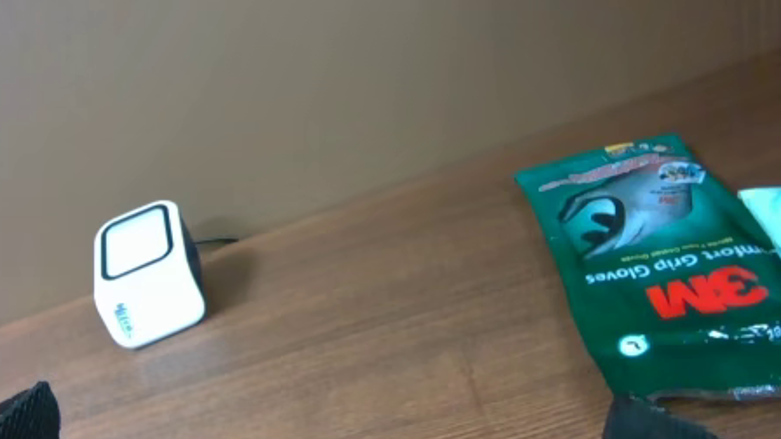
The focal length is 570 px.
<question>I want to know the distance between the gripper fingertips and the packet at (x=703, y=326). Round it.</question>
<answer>12 in.</answer>
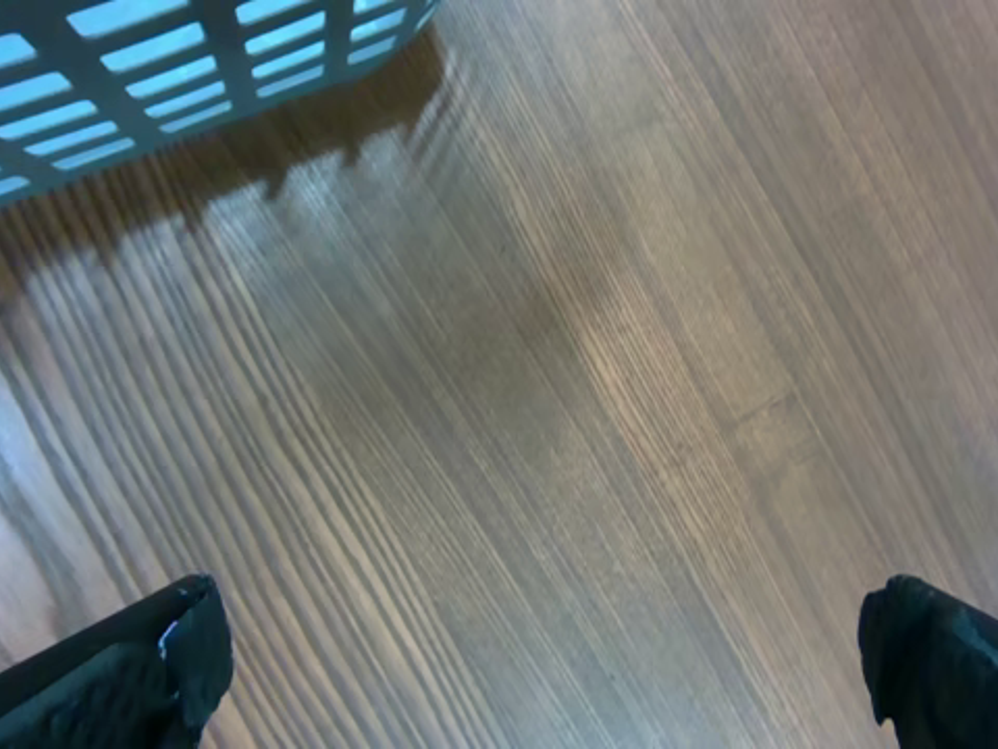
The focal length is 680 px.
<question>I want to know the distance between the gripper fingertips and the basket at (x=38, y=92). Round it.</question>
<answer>7 in.</answer>
